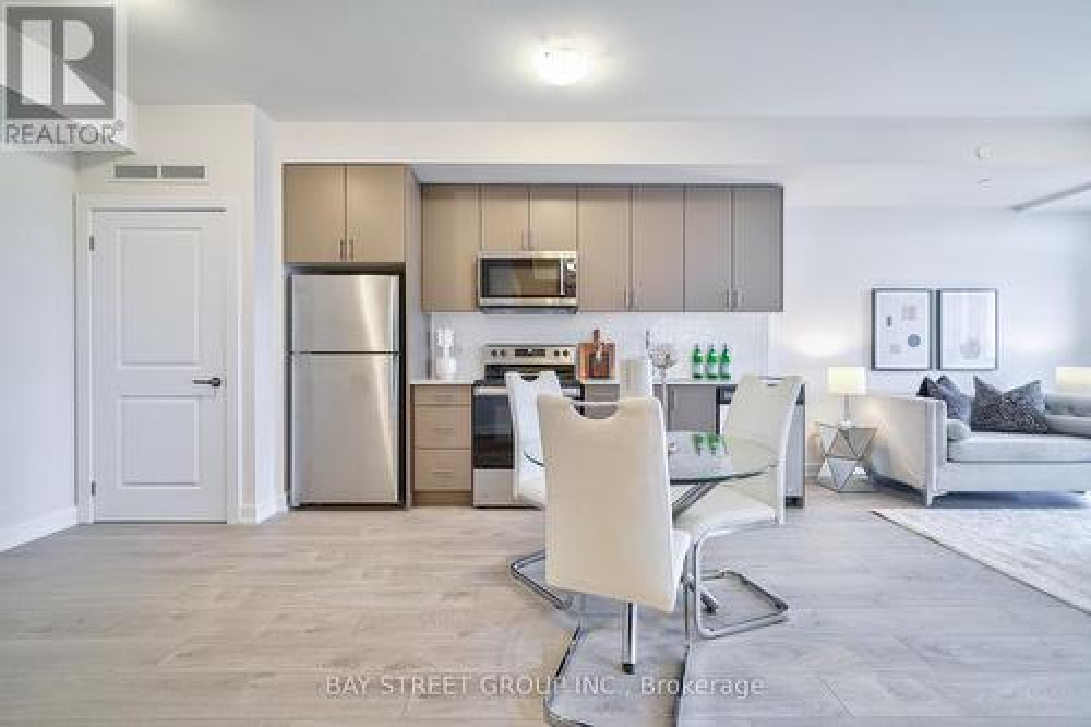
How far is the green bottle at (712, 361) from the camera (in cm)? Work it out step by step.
Endpoints: (711, 344), (711, 379)
Real span ≈ 28.5 cm
Span in pixels = 379 - 344 = 35 px
Focal length ≈ 580 px
Distance from the camera = focal length * real span / span in pixels = 580 * 28.5 / 35 = 472.3 cm
